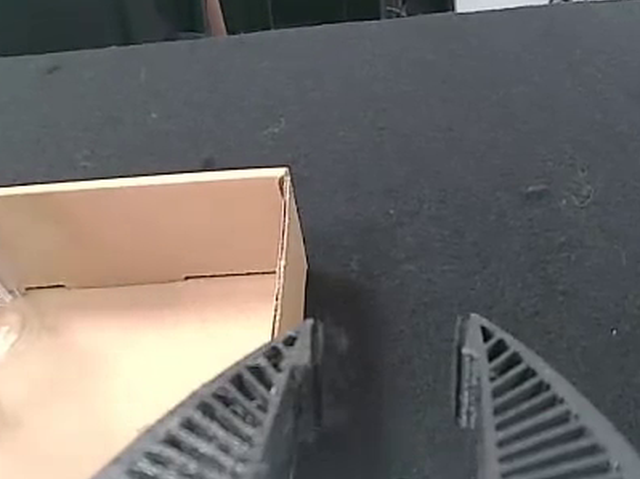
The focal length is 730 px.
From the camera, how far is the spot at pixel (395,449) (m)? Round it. 0.24
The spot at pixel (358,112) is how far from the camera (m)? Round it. 0.37
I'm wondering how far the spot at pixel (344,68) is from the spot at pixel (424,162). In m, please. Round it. 0.10
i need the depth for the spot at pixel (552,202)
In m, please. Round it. 0.31
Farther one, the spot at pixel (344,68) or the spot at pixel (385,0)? spot at pixel (385,0)
